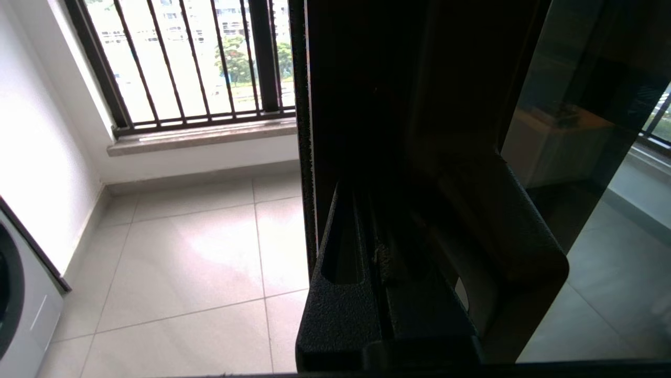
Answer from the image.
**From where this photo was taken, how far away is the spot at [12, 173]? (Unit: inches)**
Approximately 49.1 inches.

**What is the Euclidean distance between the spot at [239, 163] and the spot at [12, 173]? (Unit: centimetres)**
It's about 91.4 centimetres.

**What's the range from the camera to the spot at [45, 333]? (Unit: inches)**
The camera is 47.5 inches from the spot at [45, 333].

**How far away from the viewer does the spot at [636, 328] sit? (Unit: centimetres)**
That's 127.9 centimetres.

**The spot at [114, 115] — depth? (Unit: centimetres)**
Looks like 175.8 centimetres.

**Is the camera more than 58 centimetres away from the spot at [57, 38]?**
yes

